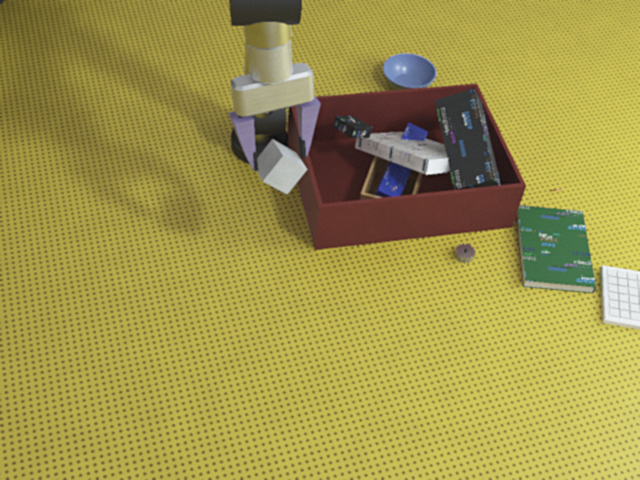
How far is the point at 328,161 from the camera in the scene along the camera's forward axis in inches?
73.84

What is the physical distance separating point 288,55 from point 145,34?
883 millimetres

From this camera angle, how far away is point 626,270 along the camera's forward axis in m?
1.723

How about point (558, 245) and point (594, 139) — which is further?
point (594, 139)

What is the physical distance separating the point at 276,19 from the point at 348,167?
0.624m

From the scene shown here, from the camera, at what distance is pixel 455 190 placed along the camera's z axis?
5.518ft

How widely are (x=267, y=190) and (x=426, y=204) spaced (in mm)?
332

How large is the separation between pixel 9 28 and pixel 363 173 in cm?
91.2

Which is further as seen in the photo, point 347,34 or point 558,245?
point 347,34

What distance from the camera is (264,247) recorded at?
1716 mm

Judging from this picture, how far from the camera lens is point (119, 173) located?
1816 millimetres

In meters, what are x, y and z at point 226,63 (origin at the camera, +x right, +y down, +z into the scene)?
(-0.214, -0.403, 2.064)

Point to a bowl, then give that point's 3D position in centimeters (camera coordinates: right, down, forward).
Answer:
[409,71], at (20.6, -38.7, 207.8)

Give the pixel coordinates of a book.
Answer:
[554, 249]

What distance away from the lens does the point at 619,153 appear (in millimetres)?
1958

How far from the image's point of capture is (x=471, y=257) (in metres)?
1.720

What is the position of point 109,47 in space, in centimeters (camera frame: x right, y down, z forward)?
(-48.3, -44.1, 207.3)

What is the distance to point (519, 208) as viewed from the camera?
70.96 inches
